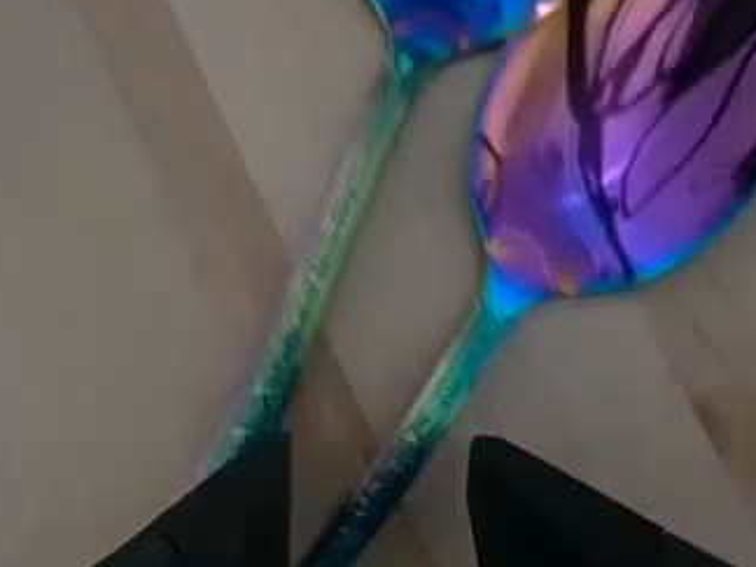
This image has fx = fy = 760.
hand-frame displacement to the iridescent spoon at 659,82 (mm):
38 right, 54 up, 18 forward
